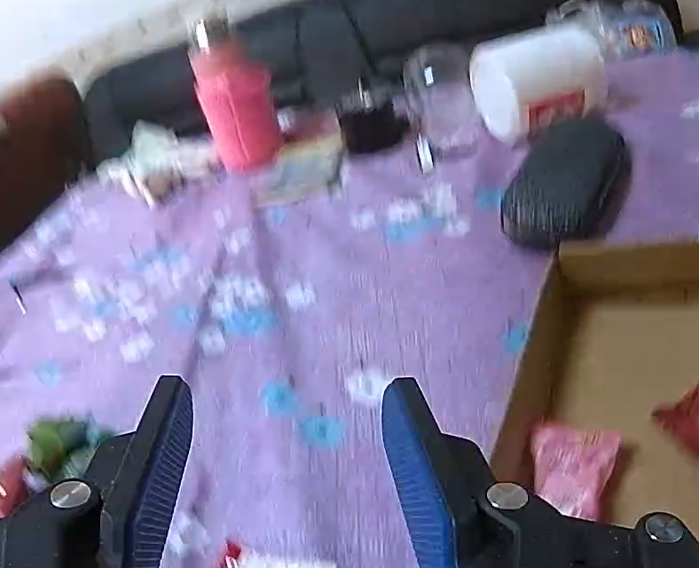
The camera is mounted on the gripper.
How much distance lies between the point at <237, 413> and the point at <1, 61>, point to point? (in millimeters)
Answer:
2211
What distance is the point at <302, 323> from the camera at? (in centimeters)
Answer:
34.6
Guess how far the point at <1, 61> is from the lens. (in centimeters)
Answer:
175.7
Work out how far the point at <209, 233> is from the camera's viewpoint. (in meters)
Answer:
0.505
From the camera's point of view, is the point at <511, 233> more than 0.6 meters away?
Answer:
no
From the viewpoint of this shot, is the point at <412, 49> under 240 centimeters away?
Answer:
yes
